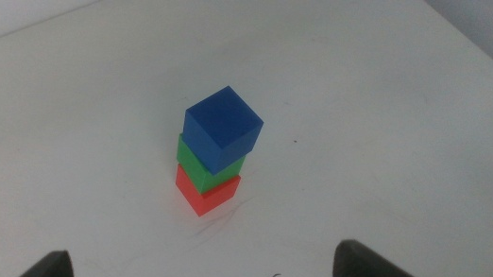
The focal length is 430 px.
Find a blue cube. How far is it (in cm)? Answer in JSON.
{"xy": [222, 127], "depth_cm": 37.0}
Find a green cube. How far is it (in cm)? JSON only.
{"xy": [205, 180], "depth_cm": 41.6}
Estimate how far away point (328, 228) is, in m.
0.496
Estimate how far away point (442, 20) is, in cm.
68.6
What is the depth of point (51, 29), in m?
0.621
